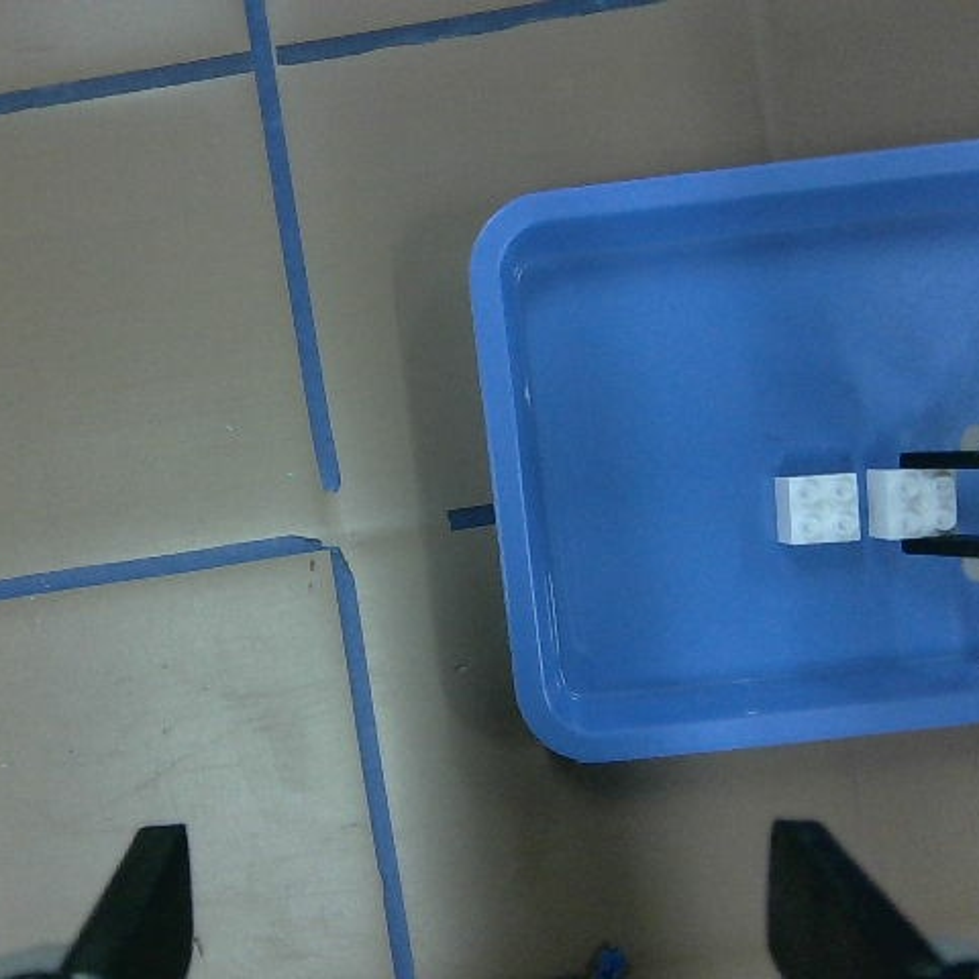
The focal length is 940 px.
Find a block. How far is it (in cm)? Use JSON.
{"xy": [816, 504], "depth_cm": 44.3}
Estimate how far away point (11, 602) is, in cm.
47.6
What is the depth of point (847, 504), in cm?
44.2
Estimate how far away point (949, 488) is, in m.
0.43
